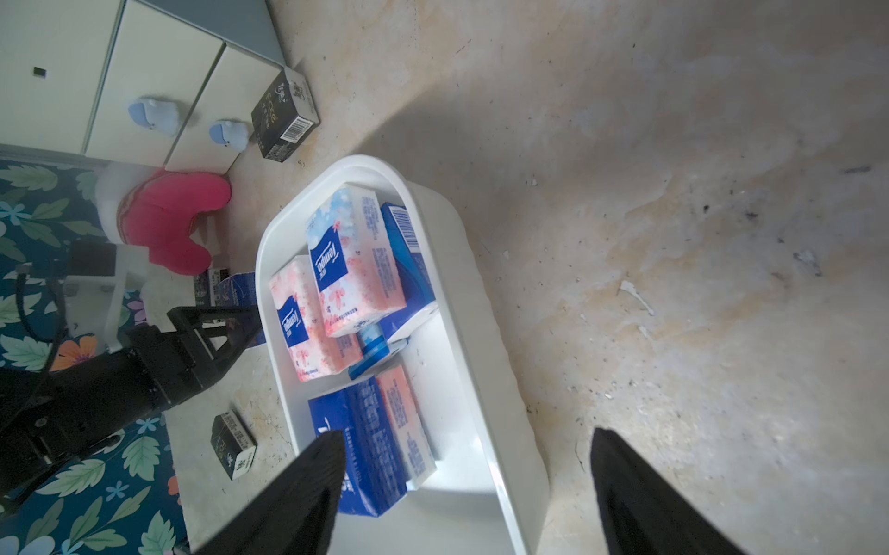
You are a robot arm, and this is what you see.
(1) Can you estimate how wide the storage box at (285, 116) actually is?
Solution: Maybe 6.9 centimeters.
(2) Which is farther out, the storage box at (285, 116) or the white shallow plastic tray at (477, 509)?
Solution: The storage box, it's more distant.
